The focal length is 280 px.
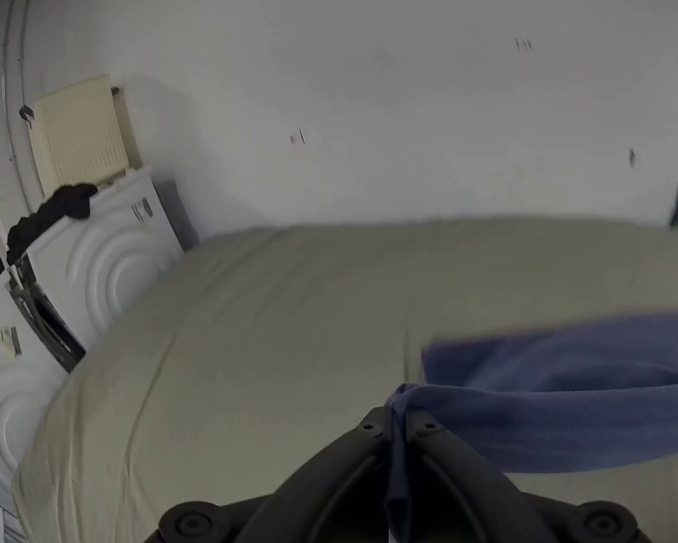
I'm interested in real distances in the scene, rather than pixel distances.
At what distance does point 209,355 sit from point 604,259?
0.661m

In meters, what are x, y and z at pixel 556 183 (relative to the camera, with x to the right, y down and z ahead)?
(0.445, -0.196, 0.457)

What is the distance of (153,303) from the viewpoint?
60.1 centimetres

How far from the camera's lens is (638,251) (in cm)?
30.8

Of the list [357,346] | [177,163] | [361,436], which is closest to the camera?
[361,436]

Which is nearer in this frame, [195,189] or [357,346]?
[357,346]

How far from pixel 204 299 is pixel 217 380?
223 mm

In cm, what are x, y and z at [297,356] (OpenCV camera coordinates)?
(-5.6, 11.0, 36.3)

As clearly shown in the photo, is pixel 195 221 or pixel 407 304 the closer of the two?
pixel 407 304

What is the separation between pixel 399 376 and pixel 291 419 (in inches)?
5.20

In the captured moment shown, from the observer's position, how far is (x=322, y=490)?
5.7cm

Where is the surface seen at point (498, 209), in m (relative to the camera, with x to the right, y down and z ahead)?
(0.330, -0.136, 0.527)

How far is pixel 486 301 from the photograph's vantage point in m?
0.342

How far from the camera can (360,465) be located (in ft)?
0.223

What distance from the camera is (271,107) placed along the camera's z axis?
79.2 centimetres

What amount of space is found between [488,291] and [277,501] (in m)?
0.376

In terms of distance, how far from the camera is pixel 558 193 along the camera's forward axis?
1.504 feet

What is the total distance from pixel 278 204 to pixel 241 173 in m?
0.183

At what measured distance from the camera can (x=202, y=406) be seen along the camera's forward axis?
0.336 metres

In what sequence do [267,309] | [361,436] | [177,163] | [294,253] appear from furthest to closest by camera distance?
[177,163]
[294,253]
[267,309]
[361,436]

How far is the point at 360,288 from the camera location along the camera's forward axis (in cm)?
43.8

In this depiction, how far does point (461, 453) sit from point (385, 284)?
1.206 feet

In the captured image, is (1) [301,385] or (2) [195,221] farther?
(2) [195,221]
